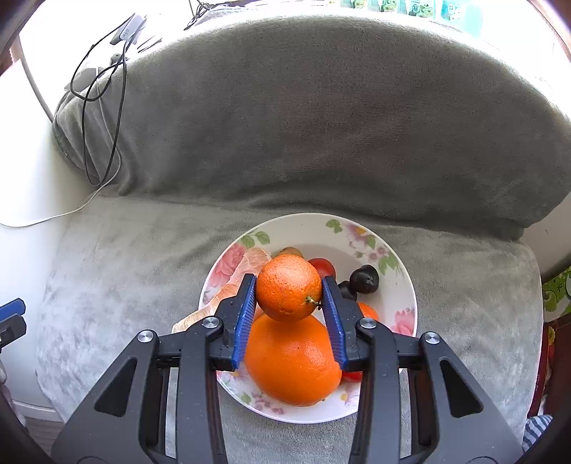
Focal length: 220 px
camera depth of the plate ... 19.9 centimeters
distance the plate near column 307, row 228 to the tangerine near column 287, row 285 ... 10.1 centimeters
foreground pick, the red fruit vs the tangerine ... the tangerine
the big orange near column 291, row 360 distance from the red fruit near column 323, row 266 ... 8.3 centimeters
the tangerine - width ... 3.4 centimeters
